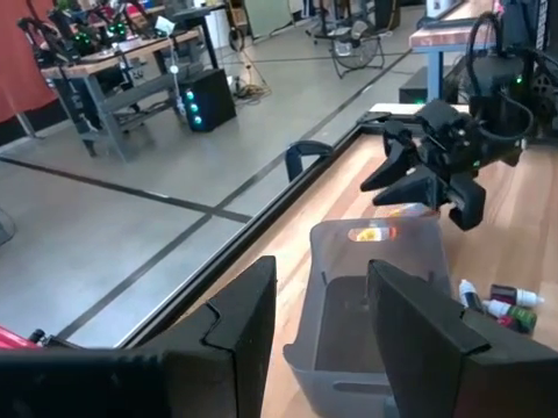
Where along the depth axis is the spot at pixel (x=528, y=148), counting from the camera? Answer: 0.63 m
is the camera less than 0.05 m away from the spot at pixel (x=444, y=300)
Return a boolean. Answer: False
How far off is the spot at pixel (x=41, y=213) from whoever took this picture? Answer: 2.85 m
Please compare the spot at pixel (x=9, y=38) and the spot at pixel (x=69, y=59) and say which is nearer to the camera. Answer: The spot at pixel (x=69, y=59)
How far are the spot at pixel (x=9, y=38) and the spot at pixel (x=69, y=59) from each other? Answer: 1.24 m
Distance from the spot at pixel (x=183, y=141) to the spot at pixel (x=444, y=300)? Answer: 3.66 m
